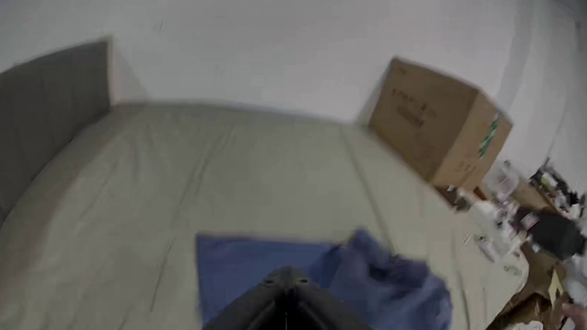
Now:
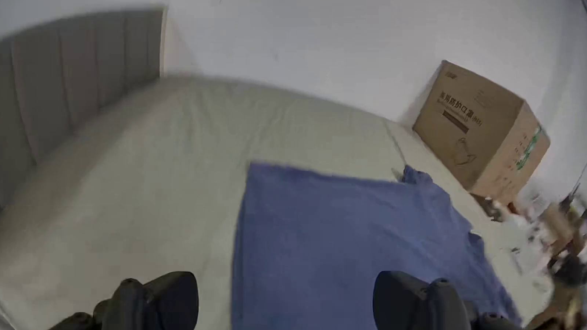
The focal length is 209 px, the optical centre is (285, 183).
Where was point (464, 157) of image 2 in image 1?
[423, 150]
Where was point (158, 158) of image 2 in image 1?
[109, 204]
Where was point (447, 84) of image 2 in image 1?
[398, 80]
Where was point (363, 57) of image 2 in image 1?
[309, 64]
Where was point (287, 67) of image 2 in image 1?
[234, 84]
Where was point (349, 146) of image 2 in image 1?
[296, 162]
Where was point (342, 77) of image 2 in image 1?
[290, 87]
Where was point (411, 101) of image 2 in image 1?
[363, 101]
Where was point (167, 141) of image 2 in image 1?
[117, 184]
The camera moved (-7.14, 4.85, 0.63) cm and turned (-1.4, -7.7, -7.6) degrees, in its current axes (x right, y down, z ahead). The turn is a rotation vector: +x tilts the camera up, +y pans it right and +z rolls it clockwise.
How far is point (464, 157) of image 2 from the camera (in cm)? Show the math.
Match in image 1: (423, 150)
Lens distortion: too large to triangulate
Estimated depth ≈ 75.6 cm
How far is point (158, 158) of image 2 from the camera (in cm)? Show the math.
Match in image 1: (109, 204)
Lens distortion: too large to triangulate
Estimated depth ≈ 45.2 cm
